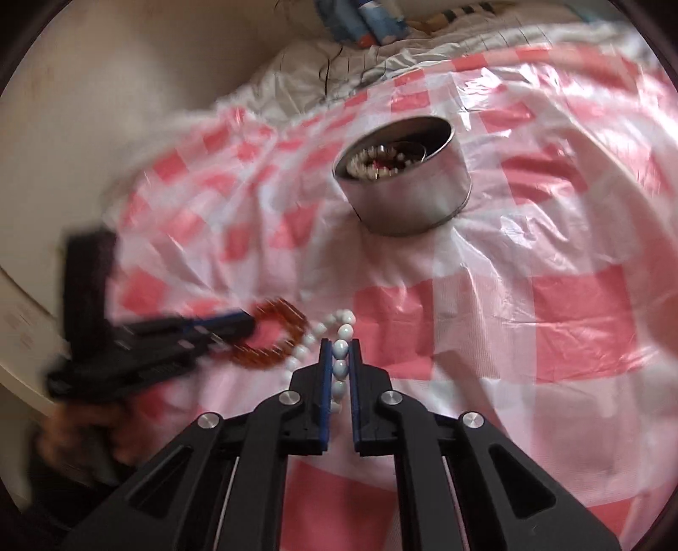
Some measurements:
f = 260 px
Operator: The point at [249, 256] — depth? Answer in a sentence.
Robot: The depth of the point at [249, 256] is 27.8 centimetres.
Operator: How far does the camera sit from the point at [236, 379]? Answer in a sentence.
Robot: From the viewpoint of this photo, the point at [236, 379] is 16.1 centimetres away.
Operator: For the log: distance between the point at [236, 379] and the point at [217, 247]? Answer in a sentence.
Robot: The straight-line distance between the point at [236, 379] and the point at [217, 247] is 22.0 centimetres.
Operator: Distance of the point at [386, 499] from the lens? Answer in a sentence.
Robot: Relative to the camera, the point at [386, 499] sits at a depth of 8.3 centimetres.
Operator: Say the depth of the point at [296, 360]. Answer in a sentence.
Robot: The depth at the point at [296, 360] is 16.0 centimetres.
